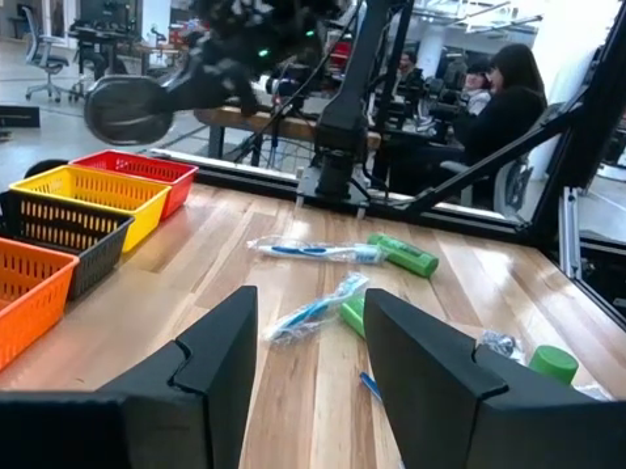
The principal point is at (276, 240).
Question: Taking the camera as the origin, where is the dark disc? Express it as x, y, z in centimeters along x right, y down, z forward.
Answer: (-17.0, -13.1, 47.1)

